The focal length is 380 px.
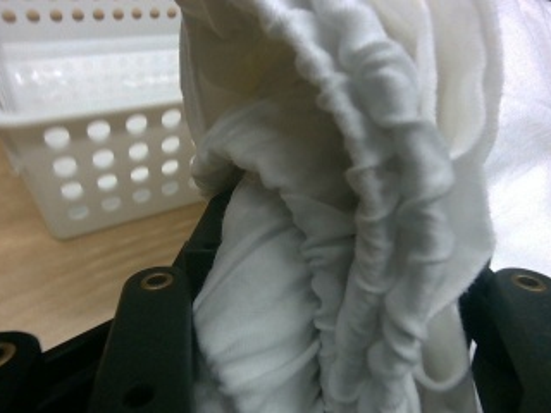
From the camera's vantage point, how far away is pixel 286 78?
0.07 m

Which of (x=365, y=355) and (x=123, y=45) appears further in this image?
(x=123, y=45)

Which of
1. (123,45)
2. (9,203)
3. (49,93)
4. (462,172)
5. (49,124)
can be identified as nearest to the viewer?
(462,172)

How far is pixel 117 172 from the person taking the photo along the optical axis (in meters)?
0.17

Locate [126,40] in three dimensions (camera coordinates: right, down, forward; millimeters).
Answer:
(-124, -139, 315)

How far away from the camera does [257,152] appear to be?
0.251 feet

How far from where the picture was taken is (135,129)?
0.15 meters

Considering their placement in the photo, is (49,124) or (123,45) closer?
(49,124)

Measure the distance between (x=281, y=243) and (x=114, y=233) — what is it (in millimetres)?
152

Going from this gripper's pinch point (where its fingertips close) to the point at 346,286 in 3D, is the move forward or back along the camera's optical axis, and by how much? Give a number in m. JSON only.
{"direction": "back", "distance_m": 0.046}

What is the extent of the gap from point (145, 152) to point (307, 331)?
124 millimetres

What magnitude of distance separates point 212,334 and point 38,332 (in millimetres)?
132

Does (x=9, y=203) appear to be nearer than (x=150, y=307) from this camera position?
No

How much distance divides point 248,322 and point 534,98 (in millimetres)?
108

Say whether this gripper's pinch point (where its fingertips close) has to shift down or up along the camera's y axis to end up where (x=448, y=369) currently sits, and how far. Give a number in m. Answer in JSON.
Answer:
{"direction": "down", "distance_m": 0.022}

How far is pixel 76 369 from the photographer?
6.6 cm

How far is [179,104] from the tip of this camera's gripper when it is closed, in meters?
0.08

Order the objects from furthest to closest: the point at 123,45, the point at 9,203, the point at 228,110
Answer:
the point at 123,45 > the point at 9,203 > the point at 228,110

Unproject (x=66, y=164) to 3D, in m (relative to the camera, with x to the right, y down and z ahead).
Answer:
(-0.084, -0.017, 0.152)

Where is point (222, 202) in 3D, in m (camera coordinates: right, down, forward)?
(-0.013, -0.001, 0.096)

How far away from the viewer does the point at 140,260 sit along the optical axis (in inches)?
7.53

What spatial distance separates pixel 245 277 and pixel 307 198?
0.063 ft

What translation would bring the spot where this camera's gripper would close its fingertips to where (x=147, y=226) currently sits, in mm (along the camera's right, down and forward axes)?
(-82, 3, 92)

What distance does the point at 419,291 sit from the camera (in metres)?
0.06

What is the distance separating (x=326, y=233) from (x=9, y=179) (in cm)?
20.9

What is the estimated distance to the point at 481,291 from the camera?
70mm

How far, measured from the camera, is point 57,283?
0.577 ft
